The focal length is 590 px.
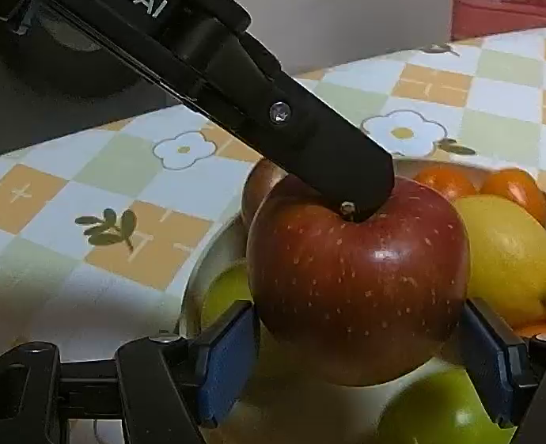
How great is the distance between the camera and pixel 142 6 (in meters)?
0.102

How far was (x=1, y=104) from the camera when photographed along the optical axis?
0.932m

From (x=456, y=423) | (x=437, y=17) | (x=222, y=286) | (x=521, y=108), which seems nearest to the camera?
(x=456, y=423)

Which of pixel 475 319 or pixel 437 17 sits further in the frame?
pixel 437 17

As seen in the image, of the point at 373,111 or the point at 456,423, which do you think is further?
the point at 373,111

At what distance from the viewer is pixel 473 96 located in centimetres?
41.2

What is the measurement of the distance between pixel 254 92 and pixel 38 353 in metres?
0.058

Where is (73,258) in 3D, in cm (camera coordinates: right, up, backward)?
(-11.1, -2.1, -31.3)

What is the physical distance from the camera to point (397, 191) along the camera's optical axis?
12.9cm

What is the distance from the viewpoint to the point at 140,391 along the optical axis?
0.082 metres

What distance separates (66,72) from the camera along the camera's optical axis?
993 millimetres

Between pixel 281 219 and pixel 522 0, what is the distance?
706 millimetres

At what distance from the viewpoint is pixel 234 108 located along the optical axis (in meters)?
0.105

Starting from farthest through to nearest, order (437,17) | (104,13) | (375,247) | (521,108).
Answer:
(437,17), (521,108), (375,247), (104,13)

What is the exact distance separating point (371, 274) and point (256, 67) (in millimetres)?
48

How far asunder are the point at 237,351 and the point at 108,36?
0.215ft

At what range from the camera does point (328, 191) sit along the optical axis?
11.6 centimetres

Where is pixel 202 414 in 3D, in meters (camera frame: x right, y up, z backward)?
(-0.013, -0.034, -0.099)

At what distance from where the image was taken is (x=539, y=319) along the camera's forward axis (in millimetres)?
210

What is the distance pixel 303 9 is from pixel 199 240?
3.301 ft

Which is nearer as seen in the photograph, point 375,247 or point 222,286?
point 375,247

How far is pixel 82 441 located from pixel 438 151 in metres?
0.266

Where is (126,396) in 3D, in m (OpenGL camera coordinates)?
(-0.022, -0.025, -0.081)
